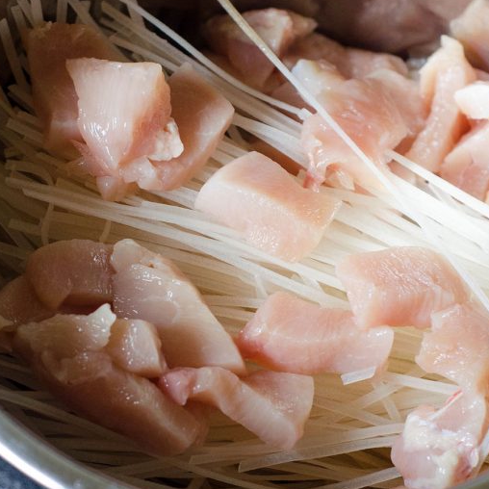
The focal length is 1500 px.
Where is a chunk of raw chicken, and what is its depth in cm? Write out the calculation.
Position in the image: (105, 382)
Edges: (22, 325), (188, 448)
Size in pixels = √((188 − 22)² + (448 − 325)²) = 207 px
Physical size ≈ 6.5 cm
Depth = focal length × physical size ÷ size in pixels = 1500 × 6.5 ÷ 207 = 47.1 cm
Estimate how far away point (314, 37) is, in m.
0.582
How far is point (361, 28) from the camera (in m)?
0.586
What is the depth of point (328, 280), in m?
0.526
